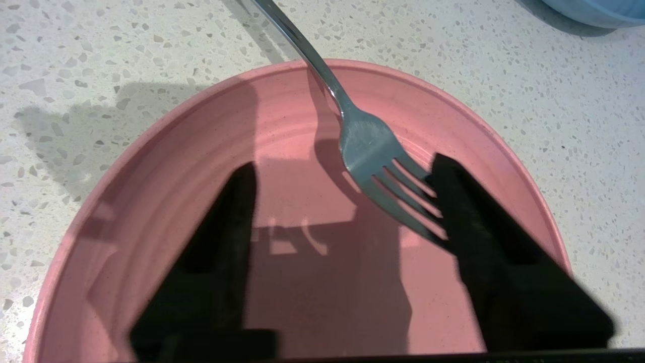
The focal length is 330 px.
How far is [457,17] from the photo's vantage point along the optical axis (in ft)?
0.626

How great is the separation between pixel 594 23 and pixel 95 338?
0.304m

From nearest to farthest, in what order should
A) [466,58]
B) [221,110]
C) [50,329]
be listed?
1. [50,329]
2. [221,110]
3. [466,58]

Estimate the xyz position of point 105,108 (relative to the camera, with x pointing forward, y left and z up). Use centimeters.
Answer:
(12.0, 8.1, 2.8)

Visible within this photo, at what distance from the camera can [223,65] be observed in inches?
5.46

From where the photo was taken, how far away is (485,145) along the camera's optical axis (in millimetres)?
146

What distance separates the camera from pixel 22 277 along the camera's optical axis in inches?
4.06

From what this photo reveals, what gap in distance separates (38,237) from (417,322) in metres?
0.145

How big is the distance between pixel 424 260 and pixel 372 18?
12.4cm

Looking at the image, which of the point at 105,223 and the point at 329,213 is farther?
the point at 329,213

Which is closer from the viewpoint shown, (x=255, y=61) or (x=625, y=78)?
(x=255, y=61)

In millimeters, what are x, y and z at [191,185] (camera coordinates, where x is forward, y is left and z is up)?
(116, 47, -1)

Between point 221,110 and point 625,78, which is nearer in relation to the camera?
point 221,110

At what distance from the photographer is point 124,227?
0.100 m

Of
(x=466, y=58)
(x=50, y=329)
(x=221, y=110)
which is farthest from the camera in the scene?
(x=466, y=58)

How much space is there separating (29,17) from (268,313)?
139 millimetres

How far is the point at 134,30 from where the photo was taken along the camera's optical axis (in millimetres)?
129

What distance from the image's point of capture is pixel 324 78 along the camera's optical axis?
0.396 feet

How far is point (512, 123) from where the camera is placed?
0.620ft

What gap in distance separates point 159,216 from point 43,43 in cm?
7.7

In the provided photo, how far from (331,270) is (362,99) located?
0.235 feet

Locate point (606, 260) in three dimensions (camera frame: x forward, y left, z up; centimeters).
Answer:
(19.4, -17.0, -4.6)

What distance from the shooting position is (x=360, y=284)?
5.34 inches
